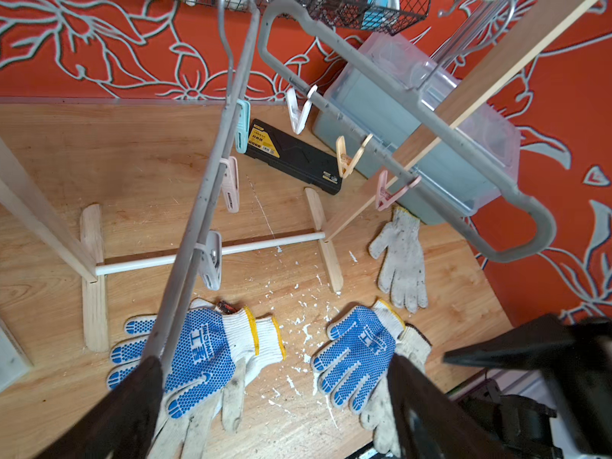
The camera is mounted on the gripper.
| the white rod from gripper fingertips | 38 centimetres |
